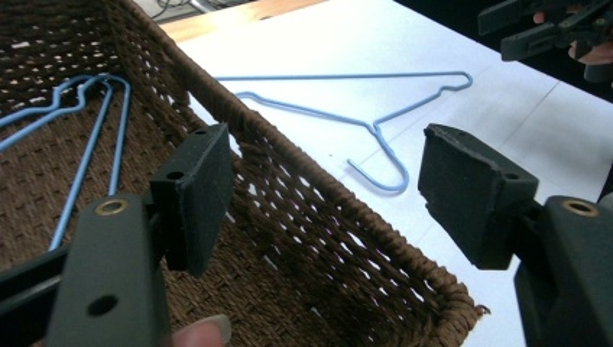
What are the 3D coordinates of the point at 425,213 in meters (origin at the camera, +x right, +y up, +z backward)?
(0.114, -0.038, -0.299)

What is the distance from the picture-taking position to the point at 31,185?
255 millimetres

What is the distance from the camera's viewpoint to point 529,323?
0.07 m

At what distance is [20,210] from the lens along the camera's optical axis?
0.792ft

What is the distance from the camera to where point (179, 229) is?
0.261ft

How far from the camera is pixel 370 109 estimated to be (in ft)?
1.28

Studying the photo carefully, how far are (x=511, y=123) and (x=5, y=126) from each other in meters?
0.56

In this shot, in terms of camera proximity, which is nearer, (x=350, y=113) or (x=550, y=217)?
(x=550, y=217)

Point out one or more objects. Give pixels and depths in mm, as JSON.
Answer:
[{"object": "basket wall", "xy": [304, 210], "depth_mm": 183}]

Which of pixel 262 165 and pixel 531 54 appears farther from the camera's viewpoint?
pixel 531 54

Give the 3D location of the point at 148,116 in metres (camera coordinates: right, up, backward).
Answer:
(-0.164, 0.059, -0.324)

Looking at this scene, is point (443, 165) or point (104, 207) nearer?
point (104, 207)

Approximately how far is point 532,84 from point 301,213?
49.5 cm

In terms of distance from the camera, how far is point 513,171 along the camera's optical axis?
80 mm

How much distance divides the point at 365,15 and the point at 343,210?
522 mm

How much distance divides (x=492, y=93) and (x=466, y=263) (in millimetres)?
300

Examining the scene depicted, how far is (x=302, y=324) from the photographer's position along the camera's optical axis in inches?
8.60

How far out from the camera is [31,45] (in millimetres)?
277
